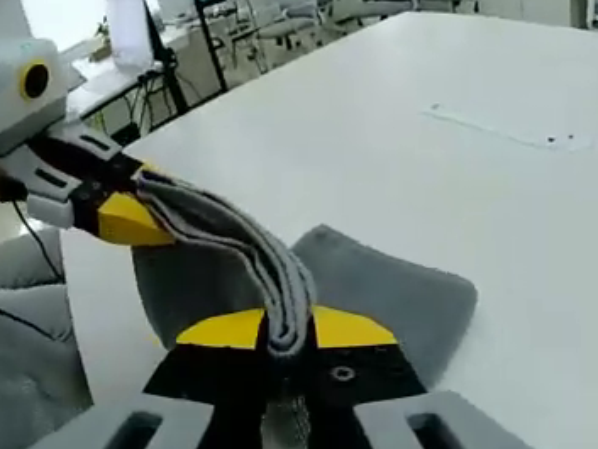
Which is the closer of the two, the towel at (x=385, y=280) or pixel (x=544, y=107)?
The towel at (x=385, y=280)
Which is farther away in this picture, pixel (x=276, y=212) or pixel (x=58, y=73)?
Pixel (x=276, y=212)
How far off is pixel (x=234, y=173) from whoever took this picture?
Approx. 52.4 centimeters
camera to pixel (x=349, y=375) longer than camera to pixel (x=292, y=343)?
No
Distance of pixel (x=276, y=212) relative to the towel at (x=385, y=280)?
Approx. 16.9 centimeters
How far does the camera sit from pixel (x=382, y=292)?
Approx. 31.1 centimeters
